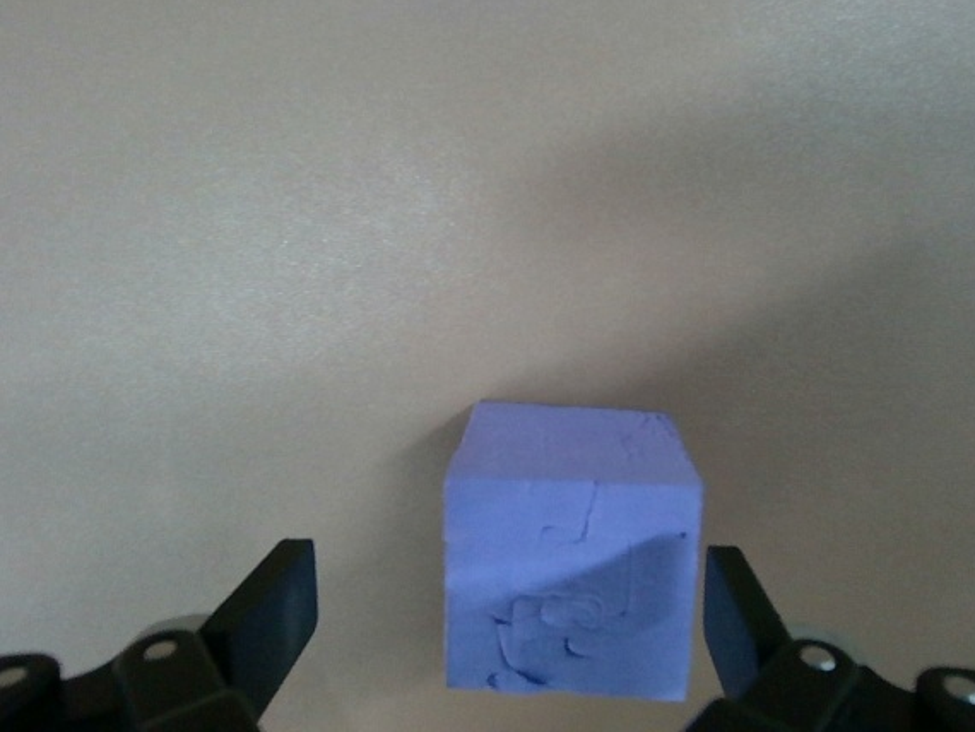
Question: How should I move — left/right, up/down — so the gripper aims at the blue block seen at (x=572, y=501)?
Answer: Move 1cm right and 2cm up.

Question: Looking at this photo, what's the depth of the blue block seen at (x=572, y=501)?
Answer: It's roughly 16cm from the lens.

